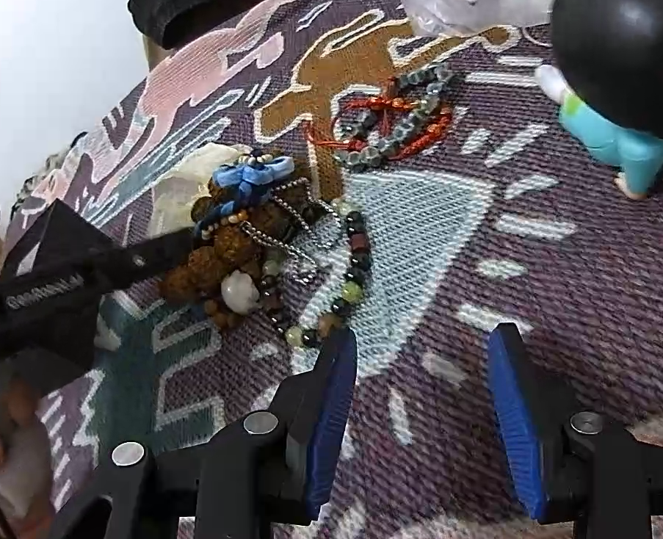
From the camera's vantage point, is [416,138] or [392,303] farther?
[416,138]

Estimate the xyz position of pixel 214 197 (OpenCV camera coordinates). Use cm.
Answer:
(-5.8, -3.4, 21.6)

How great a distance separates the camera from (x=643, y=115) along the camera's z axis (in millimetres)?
92

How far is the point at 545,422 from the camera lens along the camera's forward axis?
7.9 cm

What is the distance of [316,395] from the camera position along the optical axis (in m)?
0.091

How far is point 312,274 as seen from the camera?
0.200 metres

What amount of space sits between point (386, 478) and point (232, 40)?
0.416m

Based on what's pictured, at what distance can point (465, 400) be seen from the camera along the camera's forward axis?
0.446 feet

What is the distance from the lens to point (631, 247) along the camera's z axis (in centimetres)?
12.5

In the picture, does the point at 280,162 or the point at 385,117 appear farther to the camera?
the point at 385,117

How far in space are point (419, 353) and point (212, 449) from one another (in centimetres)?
9.4

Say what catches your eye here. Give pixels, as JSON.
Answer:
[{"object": "bead strand", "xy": [354, 261]}]

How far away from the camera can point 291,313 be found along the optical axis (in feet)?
0.645

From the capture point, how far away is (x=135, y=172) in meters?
0.390

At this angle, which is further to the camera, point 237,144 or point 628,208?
point 237,144

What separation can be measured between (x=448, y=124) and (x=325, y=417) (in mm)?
161

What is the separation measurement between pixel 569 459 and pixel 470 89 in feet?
0.616

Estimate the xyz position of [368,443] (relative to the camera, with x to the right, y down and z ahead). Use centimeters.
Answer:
(1.1, 5.9, 14.7)
